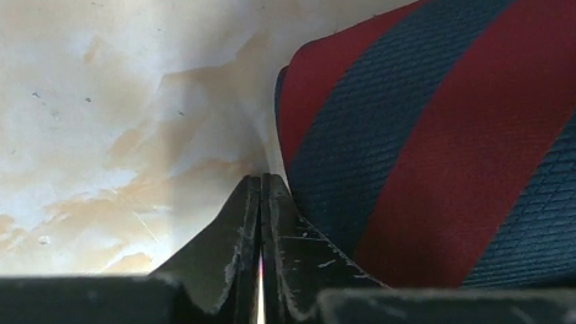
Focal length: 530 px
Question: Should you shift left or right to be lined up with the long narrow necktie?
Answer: Right, I think.

